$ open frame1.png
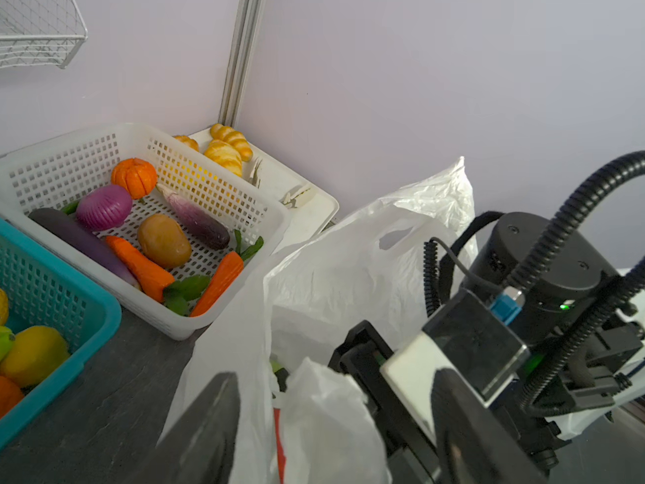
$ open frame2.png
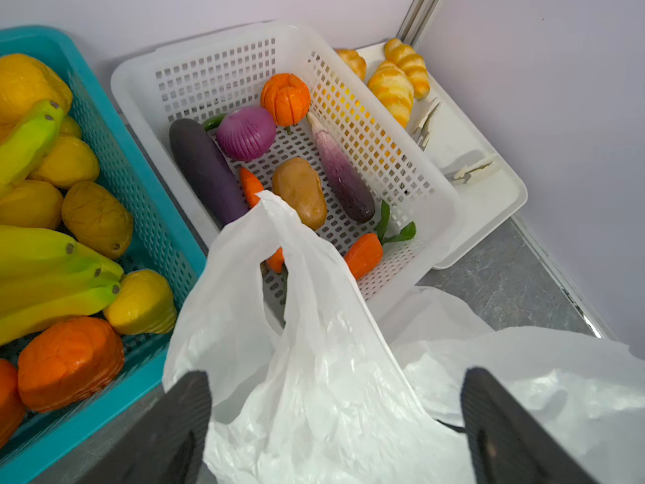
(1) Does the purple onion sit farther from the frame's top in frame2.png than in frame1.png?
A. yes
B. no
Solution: B.
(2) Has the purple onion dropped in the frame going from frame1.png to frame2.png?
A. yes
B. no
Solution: B.
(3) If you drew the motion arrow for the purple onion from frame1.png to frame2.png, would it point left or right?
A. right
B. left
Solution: A.
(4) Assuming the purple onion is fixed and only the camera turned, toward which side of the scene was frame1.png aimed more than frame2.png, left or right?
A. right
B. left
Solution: A.
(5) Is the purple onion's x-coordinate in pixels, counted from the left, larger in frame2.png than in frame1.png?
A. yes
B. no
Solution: A.
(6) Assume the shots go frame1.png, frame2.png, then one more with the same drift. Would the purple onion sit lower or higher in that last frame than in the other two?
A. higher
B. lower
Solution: A.
